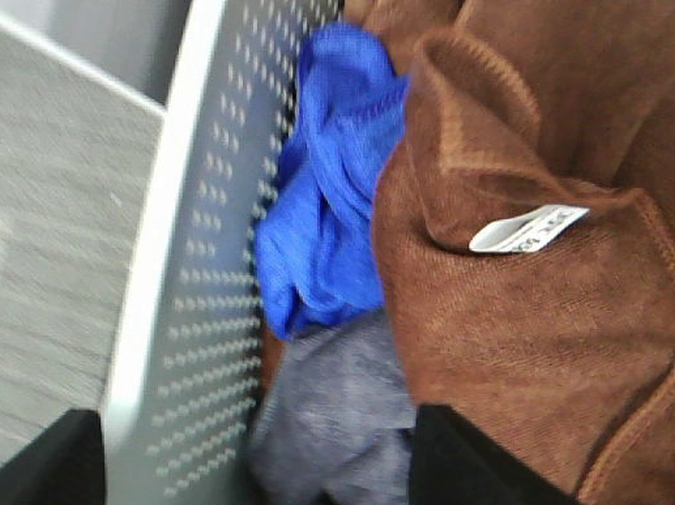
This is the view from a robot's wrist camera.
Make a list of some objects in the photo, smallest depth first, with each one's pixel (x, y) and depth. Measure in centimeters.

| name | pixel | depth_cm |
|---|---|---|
| blue cloth | [315, 265] | 27.4 |
| brown cloth | [273, 349] | 30.8 |

